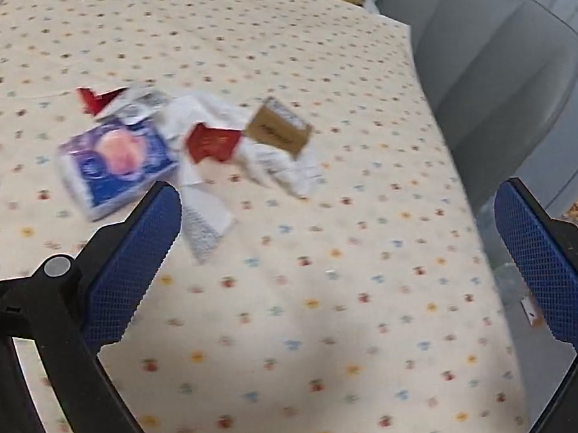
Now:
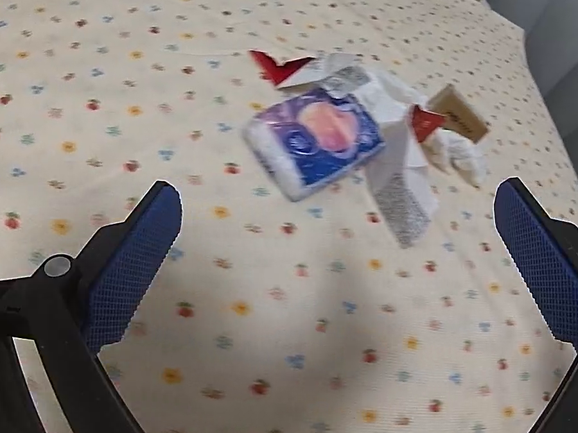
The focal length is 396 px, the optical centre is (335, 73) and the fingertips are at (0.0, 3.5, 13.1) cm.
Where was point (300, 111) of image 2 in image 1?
[99, 140]
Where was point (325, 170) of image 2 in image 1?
[113, 191]
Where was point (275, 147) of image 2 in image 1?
[73, 173]
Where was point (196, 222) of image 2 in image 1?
[8, 241]
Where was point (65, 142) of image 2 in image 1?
out of view
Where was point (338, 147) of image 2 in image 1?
[126, 170]
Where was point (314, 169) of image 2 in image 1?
[103, 191]
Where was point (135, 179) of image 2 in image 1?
out of view
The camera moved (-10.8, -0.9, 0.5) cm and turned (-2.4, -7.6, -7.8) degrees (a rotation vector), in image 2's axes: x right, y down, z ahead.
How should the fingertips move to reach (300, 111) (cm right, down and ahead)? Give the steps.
Match in image 1: (99, 140)
Lens distortion: too large to triangulate
Estimated depth ~ 24.2 cm
Right of the camera = (x - centre x) * depth / focal length = (300 - 335) * 24.2 / 396 = -2.1 cm
Down from the camera = (y - centre y) * depth / focal length = (111 - 73) * 24.2 / 396 = 2.3 cm
Offset = (right, down, depth) - fingertips = (-2.1, 2.3, 24.2) - (0.0, 3.5, 13.1) = (-2.1, -1.2, 11.1) cm
Between the fingers? no
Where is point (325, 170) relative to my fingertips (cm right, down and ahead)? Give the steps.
Match in image 1: (113, 191)
Lens distortion: too large to triangulate
Estimated depth ~ 21.7 cm
Right of the camera = (x - centre x) * depth / focal length = (325 - 335) * 21.7 / 396 = -0.5 cm
Down from the camera = (y - centre y) * depth / focal length = (170 - 73) * 21.7 / 396 = 5.3 cm
Offset = (right, down, depth) - fingertips = (-0.5, 5.3, 21.7) - (0.0, 3.5, 13.1) = (-0.5, 1.8, 8.6) cm
Between the fingers? no
